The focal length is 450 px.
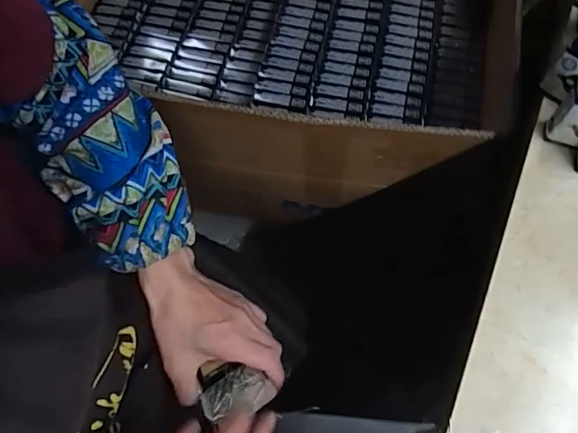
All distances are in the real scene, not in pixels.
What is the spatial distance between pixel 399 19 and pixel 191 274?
440 mm

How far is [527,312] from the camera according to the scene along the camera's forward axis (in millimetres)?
300

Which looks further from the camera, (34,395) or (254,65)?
(254,65)

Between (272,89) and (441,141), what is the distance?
10.20 inches

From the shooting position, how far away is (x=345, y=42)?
591mm

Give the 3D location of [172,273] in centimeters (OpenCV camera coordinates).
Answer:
(-9.8, 4.7, 41.1)

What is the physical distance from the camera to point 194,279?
0.421 meters

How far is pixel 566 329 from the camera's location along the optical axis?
0.961 ft

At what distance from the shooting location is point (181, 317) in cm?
40.9

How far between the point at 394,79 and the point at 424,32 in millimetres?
92

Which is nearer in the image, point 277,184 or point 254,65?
point 277,184

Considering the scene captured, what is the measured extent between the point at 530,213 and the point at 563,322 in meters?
0.079

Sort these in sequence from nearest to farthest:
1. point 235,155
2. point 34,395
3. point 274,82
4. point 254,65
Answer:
point 34,395 < point 235,155 < point 274,82 < point 254,65

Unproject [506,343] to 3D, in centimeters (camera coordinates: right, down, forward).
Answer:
(14.7, 8.5, 29.5)

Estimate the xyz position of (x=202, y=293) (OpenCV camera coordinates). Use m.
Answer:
(-0.075, 0.066, 0.420)

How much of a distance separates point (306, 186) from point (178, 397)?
0.281 metres

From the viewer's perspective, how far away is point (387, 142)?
1.388 ft

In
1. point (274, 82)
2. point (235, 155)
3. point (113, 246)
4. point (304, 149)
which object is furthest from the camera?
point (274, 82)

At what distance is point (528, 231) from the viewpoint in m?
0.315

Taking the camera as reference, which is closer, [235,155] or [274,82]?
[235,155]

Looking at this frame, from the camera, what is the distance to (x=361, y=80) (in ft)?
1.854

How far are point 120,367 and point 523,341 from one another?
302mm

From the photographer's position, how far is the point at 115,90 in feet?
1.192
